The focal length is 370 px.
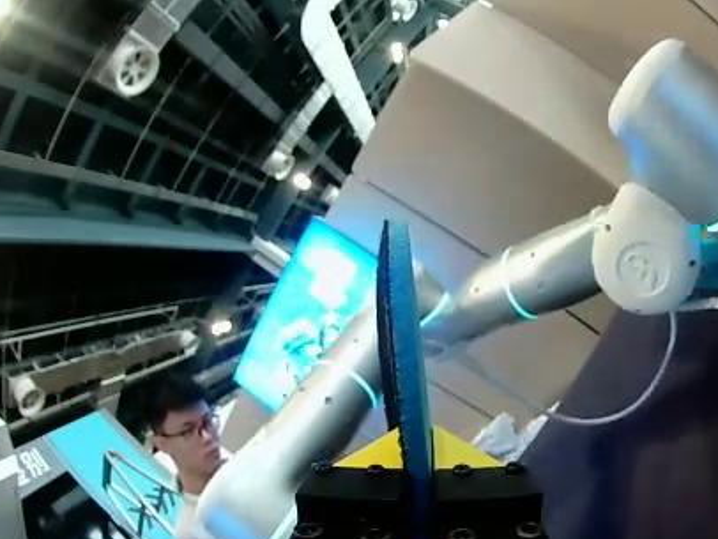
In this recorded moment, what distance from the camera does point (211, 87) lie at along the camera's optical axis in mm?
6659

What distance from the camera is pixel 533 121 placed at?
4.917 feet

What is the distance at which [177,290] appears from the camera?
28.083ft

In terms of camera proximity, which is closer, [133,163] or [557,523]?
[557,523]

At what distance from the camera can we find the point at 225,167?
8.214 meters

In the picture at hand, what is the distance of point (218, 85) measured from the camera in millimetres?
6781

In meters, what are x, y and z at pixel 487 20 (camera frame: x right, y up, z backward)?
(0.650, 1.428, -1.670)

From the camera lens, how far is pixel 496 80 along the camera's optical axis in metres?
1.553

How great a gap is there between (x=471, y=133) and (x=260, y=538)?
175.4cm

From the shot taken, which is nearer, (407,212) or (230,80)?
(407,212)

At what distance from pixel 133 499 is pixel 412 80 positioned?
2.727m

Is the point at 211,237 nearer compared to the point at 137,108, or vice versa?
the point at 137,108

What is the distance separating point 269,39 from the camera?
6.564 metres

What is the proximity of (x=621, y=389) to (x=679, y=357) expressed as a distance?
0.164 metres

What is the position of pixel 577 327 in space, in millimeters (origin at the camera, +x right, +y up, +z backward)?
(1205, -319, -1798)

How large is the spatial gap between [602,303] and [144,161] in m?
7.605

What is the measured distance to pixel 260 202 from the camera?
30.820 feet

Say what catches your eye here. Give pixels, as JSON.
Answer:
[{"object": "insole", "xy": [400, 336]}]
